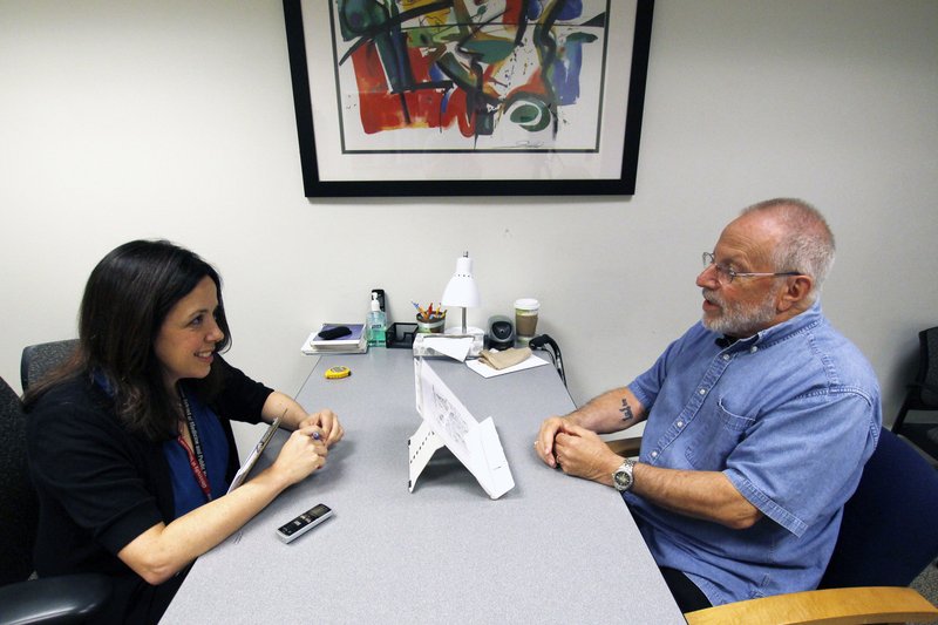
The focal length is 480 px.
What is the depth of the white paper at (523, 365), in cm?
168.7
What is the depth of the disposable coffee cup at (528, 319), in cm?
188.4
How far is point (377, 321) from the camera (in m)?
1.880
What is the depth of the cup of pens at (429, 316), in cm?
189.6
